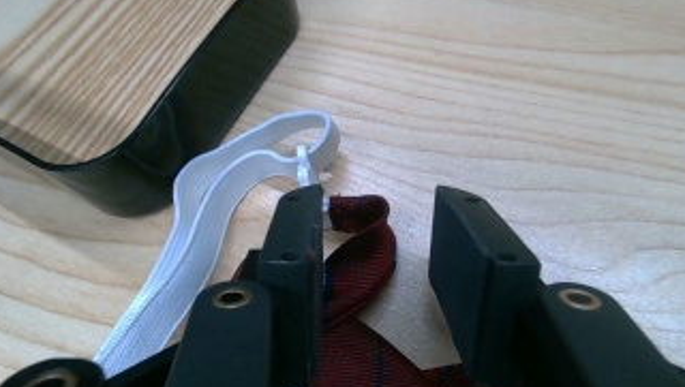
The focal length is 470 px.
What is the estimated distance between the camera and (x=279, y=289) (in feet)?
0.232

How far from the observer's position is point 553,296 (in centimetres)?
6.9

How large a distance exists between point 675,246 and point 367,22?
0.113 m

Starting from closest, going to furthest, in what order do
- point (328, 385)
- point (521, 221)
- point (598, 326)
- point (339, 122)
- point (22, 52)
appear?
point (598, 326) < point (328, 385) < point (521, 221) < point (339, 122) < point (22, 52)

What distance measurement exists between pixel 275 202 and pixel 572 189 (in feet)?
0.265

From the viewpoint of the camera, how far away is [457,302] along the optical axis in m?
0.083

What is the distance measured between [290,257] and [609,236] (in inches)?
3.41

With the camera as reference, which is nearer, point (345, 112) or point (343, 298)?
point (343, 298)

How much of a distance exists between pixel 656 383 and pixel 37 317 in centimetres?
14.0

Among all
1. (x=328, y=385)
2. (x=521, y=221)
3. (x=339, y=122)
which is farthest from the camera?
(x=339, y=122)

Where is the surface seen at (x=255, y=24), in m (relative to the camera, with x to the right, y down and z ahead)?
(-0.025, -0.049, 0.136)

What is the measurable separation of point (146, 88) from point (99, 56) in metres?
0.026

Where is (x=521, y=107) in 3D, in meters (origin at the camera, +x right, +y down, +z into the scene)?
(0.052, -0.025, 0.137)

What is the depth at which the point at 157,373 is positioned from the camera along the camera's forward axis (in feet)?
0.211

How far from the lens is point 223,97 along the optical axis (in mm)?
135

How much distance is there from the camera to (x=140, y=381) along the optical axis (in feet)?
0.205

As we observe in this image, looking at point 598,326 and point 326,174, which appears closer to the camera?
point 598,326

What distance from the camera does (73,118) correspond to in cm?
14.5

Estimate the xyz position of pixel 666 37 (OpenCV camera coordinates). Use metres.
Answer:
(0.098, -0.047, 0.142)

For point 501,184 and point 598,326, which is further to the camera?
point 501,184

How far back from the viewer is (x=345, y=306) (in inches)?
4.10

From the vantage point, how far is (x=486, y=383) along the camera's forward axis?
7.7cm

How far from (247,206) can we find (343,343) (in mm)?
52
